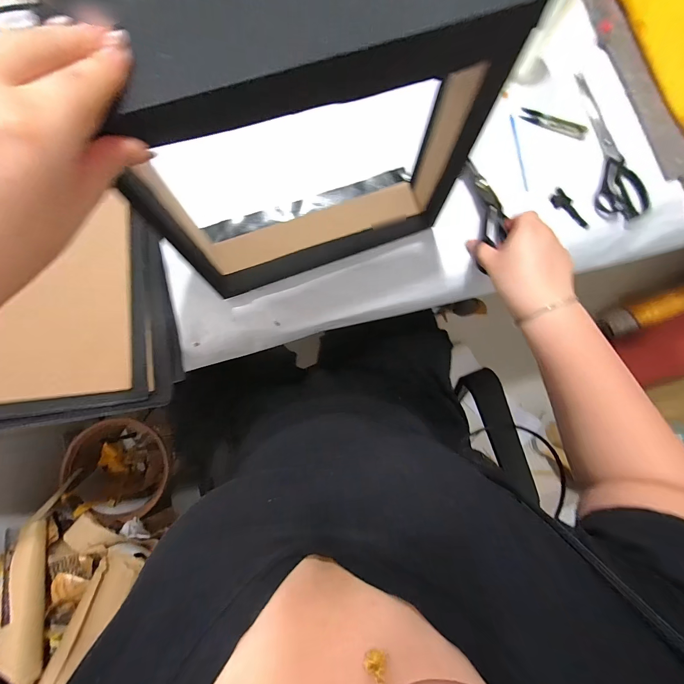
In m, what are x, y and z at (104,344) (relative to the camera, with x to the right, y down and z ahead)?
(-0.284, 0.003, 0.380)

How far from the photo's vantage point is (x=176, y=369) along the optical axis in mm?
395

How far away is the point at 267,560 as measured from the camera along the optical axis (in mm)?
218

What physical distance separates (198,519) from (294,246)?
1.094 ft

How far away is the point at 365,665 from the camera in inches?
6.26

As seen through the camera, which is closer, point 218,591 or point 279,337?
point 218,591

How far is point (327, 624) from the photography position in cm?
18.0

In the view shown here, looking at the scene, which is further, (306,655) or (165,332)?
(165,332)

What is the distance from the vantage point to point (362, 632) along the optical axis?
17.4 cm

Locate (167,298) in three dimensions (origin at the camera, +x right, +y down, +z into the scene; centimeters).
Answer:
(-22.5, -5.6, 40.7)

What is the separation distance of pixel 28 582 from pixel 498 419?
901 mm

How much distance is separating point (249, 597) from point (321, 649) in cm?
5.3

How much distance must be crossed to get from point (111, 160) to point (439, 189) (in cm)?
32.5

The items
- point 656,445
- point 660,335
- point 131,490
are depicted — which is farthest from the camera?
point 660,335

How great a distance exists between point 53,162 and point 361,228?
0.346 meters

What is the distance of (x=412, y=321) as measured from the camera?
1.858 feet

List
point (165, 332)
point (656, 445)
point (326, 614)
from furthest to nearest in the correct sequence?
point (165, 332)
point (656, 445)
point (326, 614)

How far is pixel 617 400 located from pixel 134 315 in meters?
0.547

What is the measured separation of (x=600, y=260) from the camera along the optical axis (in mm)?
483

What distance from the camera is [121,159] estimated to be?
17.4 cm

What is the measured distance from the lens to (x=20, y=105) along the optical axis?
0.123 meters

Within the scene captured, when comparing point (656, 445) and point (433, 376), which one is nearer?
point (656, 445)

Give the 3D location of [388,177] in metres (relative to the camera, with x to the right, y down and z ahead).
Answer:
(0.067, -0.235, 0.453)
